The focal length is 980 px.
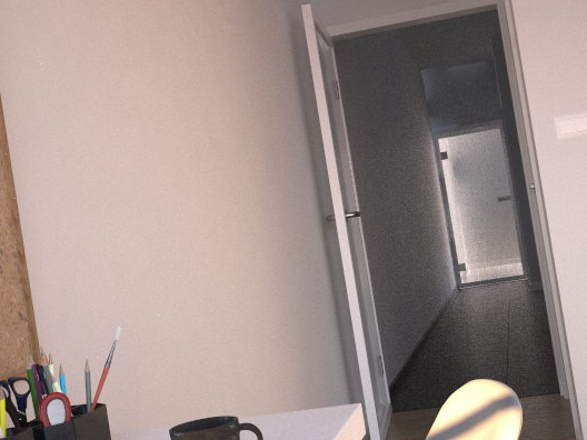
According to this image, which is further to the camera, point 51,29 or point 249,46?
point 249,46

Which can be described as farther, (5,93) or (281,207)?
(281,207)

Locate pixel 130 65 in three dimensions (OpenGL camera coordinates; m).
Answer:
(-0.41, 0.39, -2.51)

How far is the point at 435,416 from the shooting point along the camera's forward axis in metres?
5.09

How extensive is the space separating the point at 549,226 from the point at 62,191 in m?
2.22

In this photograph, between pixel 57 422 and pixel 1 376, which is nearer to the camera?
pixel 57 422

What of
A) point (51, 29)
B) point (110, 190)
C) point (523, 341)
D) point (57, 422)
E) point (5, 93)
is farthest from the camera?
point (523, 341)

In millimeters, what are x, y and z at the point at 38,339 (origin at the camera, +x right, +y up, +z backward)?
(-469, -220, -1820)

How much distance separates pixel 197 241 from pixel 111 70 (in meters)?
0.62

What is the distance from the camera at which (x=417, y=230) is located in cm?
908

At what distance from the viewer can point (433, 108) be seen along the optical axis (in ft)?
42.8

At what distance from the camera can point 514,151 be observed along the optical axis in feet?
36.4

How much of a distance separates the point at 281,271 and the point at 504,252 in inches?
379

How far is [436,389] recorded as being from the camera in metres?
5.85

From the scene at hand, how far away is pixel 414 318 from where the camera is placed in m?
7.70

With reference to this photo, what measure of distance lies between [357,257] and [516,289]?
712 cm

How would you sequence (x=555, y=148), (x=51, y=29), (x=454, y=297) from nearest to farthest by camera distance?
1. (x=51, y=29)
2. (x=555, y=148)
3. (x=454, y=297)

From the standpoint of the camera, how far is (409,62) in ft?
37.2

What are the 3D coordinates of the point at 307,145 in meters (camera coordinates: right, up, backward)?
(0.07, 0.35, -4.61)

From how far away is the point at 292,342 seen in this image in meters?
3.72

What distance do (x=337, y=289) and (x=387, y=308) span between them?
164cm

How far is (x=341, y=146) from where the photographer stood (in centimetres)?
503

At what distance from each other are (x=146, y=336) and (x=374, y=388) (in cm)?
251
